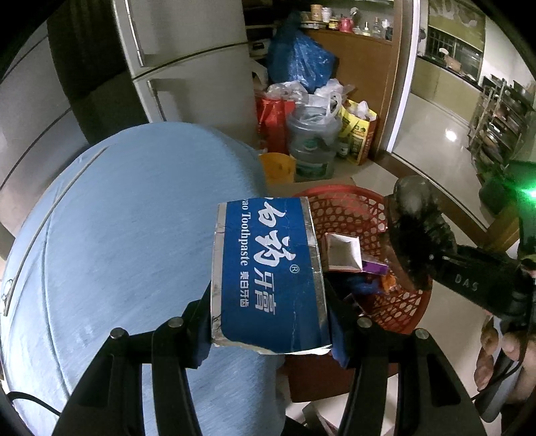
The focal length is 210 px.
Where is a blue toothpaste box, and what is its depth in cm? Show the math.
Pixel: (268, 268)
Edges: (211, 278), (322, 274)
Apparent size = √((322 - 211)² + (278 - 274)²) = 111 px
Physical size ≈ 5.4 cm
Depth = focal length · physical size / apparent size = 210 · 5.4 / 111 = 10.2 cm
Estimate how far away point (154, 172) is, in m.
0.283
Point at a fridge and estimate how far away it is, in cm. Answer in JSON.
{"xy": [187, 67], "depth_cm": 55.5}
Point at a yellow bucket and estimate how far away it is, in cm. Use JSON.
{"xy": [276, 166], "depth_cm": 91.5}
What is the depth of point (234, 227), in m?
0.110
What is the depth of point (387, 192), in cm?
101.5
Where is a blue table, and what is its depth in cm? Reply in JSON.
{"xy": [117, 218], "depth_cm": 23.7}
